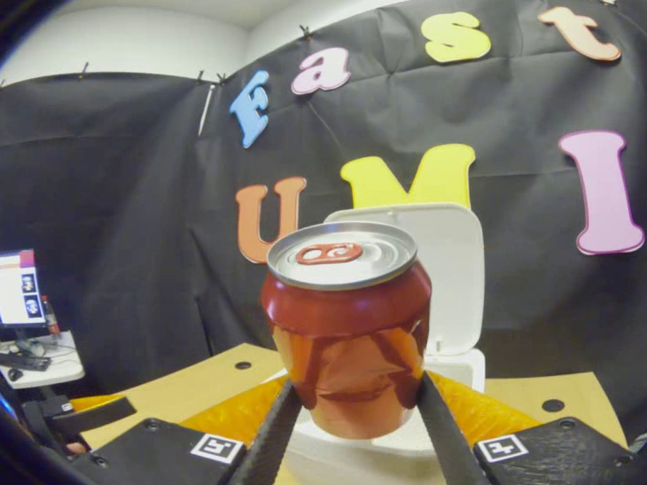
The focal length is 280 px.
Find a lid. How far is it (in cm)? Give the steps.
Position in the image: (337, 256)
Endpoints: (267, 261), (416, 250)
Size in the image = sqrt((416 - 267)**2 + (261 - 250)**2) = 149 px
Actual size ~ 5.4 cm
Distance = focal length * actual size / size in the image = 280 * 5.4 / 149 = 10.1 cm
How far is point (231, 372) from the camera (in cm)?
72.8
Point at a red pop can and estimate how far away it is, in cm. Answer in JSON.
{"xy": [345, 293], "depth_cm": 8.6}
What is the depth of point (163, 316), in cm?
91.7
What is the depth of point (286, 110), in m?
0.83
